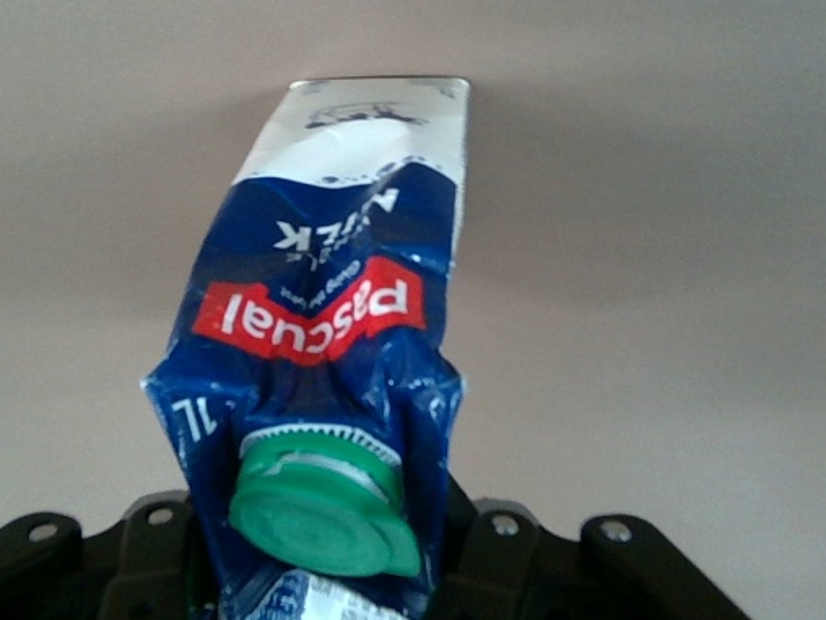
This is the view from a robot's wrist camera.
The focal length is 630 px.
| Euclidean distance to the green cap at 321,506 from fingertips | 66 mm |
